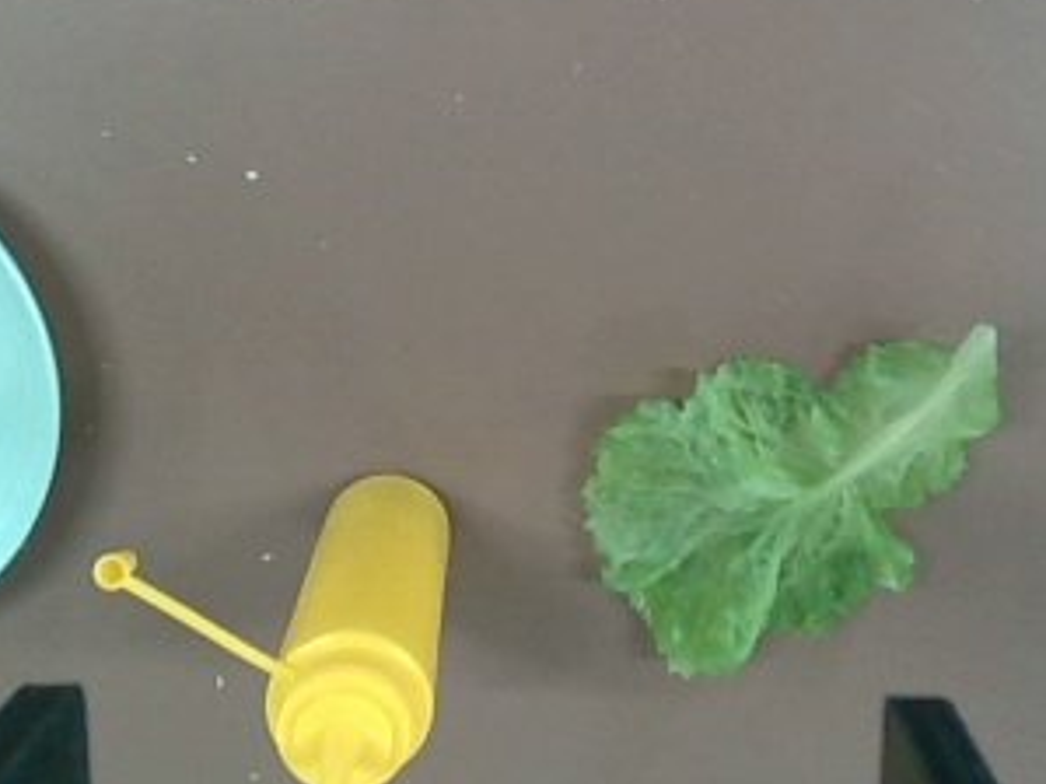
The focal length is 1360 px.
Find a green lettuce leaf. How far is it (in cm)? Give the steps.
Location: (743, 498)
Endpoints: (602, 572), (996, 398)
Size in the image = sqrt((996 - 602)**2 + (572 - 398)**2) = 431 px
Real size ~ 15.9 cm
Depth = focal length * real size / size in the image = 1360 * 15.9 / 431 = 50.2 cm
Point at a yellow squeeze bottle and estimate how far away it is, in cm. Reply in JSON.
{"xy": [355, 673], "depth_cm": 37.4}
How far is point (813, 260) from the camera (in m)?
0.51
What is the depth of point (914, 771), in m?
0.13
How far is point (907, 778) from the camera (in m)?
0.13
